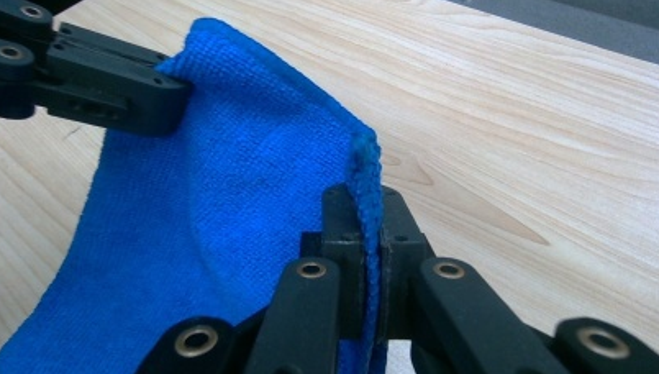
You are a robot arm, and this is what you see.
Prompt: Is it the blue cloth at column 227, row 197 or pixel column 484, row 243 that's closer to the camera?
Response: blue cloth at column 227, row 197

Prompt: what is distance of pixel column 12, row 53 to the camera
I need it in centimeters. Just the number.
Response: 9.5

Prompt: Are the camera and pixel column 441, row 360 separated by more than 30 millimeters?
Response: Yep.

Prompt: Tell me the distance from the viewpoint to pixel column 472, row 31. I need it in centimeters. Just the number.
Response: 30.4

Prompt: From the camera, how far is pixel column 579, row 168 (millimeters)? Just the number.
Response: 224

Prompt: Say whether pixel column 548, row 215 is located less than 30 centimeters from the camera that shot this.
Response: Yep.

